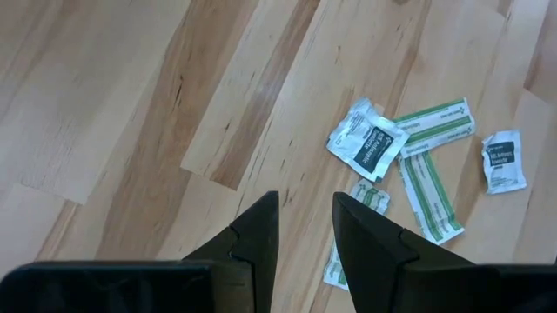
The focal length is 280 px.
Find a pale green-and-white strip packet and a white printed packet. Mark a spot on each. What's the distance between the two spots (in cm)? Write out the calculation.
Pale green-and-white strip packet: pixel (432, 208), depth ≈ 24.4 cm
White printed packet: pixel (501, 151), depth ≈ 26.3 cm
Difference across the image ≈ 9.1 cm
Depth difference = 26.3 - 24.4 = 1.9 cm
Total distance = √(difference across the image² + depth difference²) = √(9.1² + 1.9²) = 9.3 cm
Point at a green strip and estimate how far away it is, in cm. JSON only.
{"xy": [432, 109], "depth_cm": 25.1}
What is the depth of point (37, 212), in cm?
17.8
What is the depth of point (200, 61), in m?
0.207
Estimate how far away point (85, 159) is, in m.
0.186
